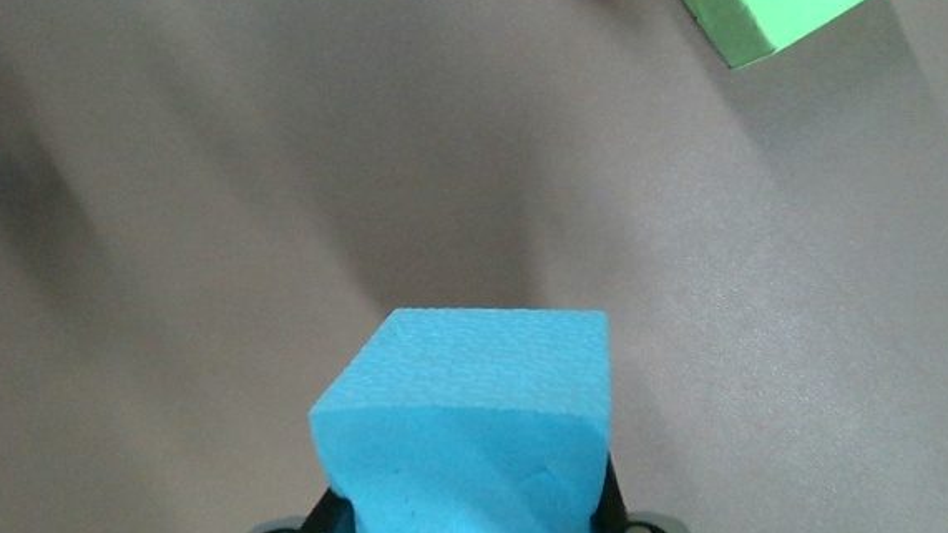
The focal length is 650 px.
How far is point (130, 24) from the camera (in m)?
0.257
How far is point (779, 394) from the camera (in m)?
0.249
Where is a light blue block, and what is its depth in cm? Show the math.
Location: (460, 434)
Edges: (327, 474), (603, 474)
Size in the image = 603 - 327 = 276 px
True size ≈ 5.4 cm
Depth = focal length × true size / size in the image = 650 × 5.4 / 276 = 12.7 cm
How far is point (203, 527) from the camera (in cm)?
29.2
